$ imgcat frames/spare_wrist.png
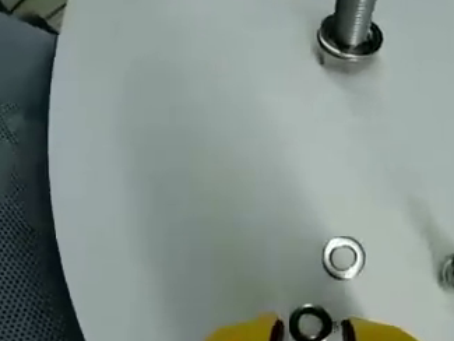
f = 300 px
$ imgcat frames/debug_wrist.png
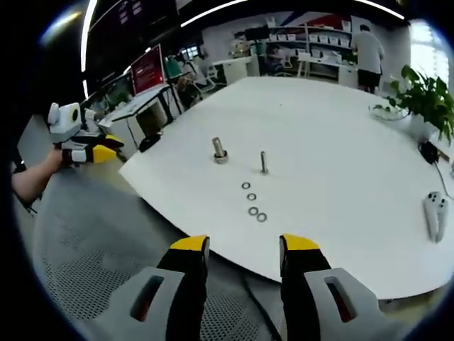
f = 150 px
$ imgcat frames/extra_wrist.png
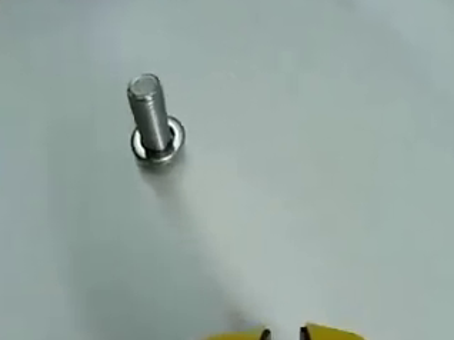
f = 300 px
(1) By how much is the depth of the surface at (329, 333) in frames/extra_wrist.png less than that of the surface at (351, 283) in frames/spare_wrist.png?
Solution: 2.2 centimetres.
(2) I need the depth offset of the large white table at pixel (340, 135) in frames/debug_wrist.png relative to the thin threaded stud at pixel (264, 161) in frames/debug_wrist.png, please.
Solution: 7.3 centimetres.
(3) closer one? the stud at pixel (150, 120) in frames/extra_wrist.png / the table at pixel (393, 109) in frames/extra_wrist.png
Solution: The stud.
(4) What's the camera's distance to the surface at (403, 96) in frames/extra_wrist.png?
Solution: 24.6 centimetres.
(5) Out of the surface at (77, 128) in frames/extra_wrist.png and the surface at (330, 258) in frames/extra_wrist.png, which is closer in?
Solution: The surface at (330, 258) in frames/extra_wrist.png.
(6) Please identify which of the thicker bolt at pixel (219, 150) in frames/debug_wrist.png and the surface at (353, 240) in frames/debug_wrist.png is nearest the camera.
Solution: The surface at (353, 240) in frames/debug_wrist.png.
